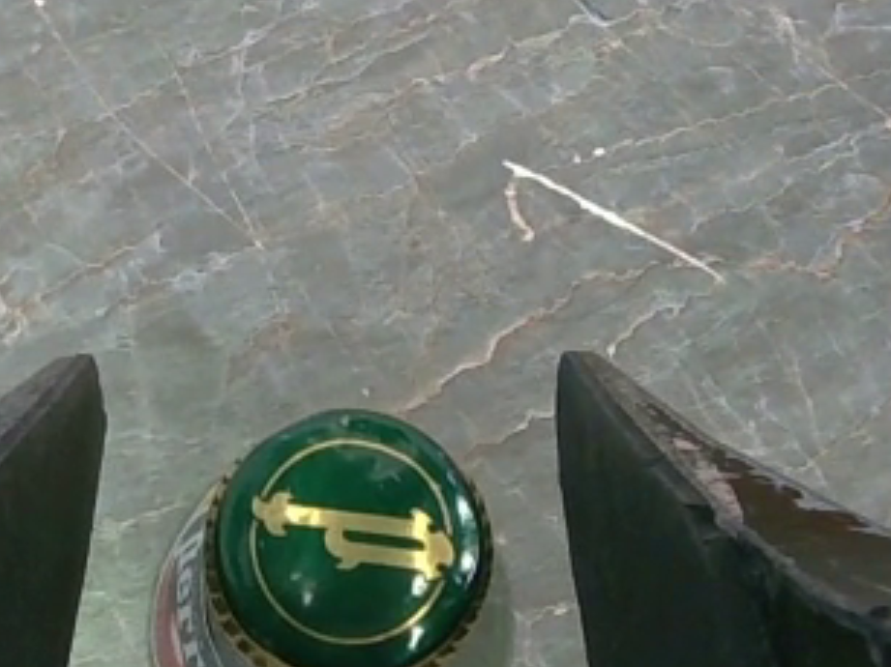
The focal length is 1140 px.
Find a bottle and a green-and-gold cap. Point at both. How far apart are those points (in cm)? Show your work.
Bottle: pixel (329, 598), depth ≈ 10.0 cm
Green-and-gold cap: pixel (346, 526), depth ≈ 10.2 cm
Difference across the image ≈ 0.6 cm
Depth difference = 10.2 − 10.0 = 0.2 cm
Straight-line distance = √(difference across the image² + depth difference²) = √(0.6² + 0.2²) = 0.6 cm
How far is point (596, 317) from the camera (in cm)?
31.0
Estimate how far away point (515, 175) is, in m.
0.33
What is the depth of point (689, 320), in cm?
31.0
